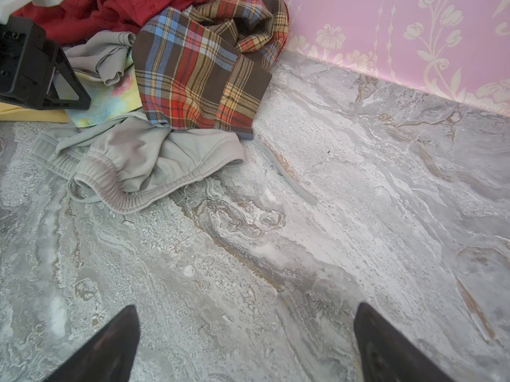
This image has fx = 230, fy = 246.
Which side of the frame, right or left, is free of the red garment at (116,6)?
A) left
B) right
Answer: B) right
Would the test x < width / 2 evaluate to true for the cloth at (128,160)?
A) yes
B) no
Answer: A) yes
